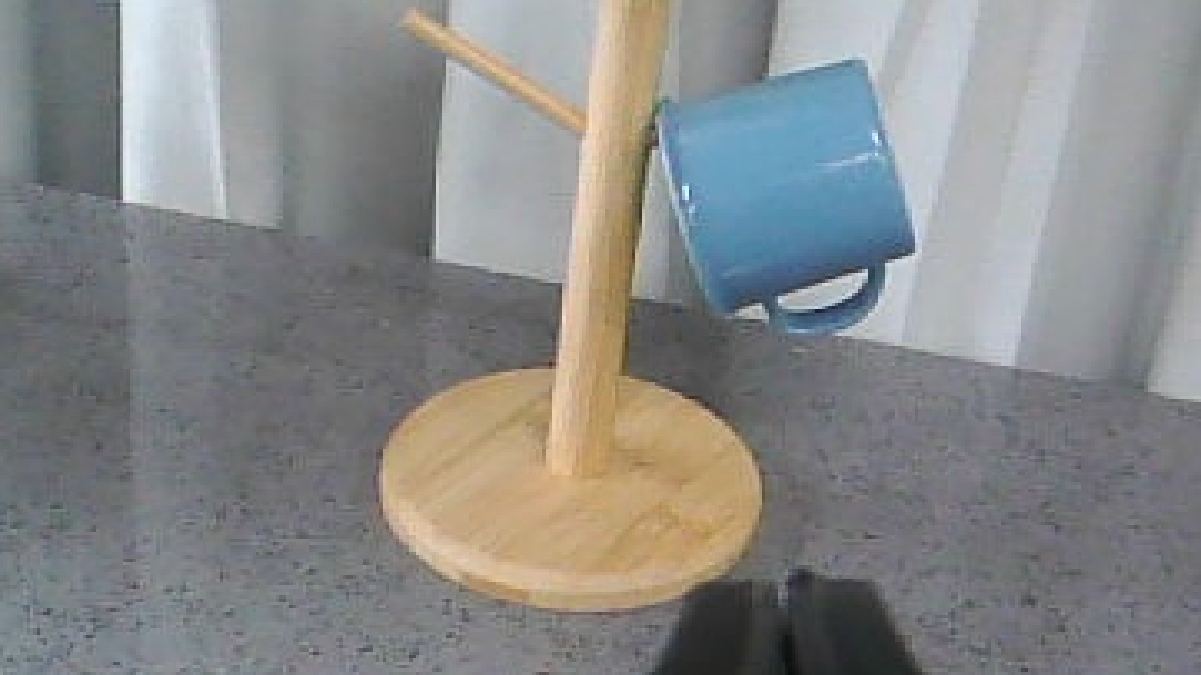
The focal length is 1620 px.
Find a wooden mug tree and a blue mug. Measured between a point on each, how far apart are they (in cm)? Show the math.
Wooden mug tree: pixel (570, 483), depth ≈ 55.6 cm
Blue mug: pixel (783, 177), depth ≈ 49.0 cm
Gap across the image ≈ 12.4 cm
Depth gap = 55.6 − 49.0 = 6.6 cm
Distance = √(gap across the image² + depth gap²) = √(12.4² + 6.6²) = 14.0 cm
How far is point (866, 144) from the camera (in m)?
0.495
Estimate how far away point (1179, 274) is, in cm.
68.3
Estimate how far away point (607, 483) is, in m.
0.560
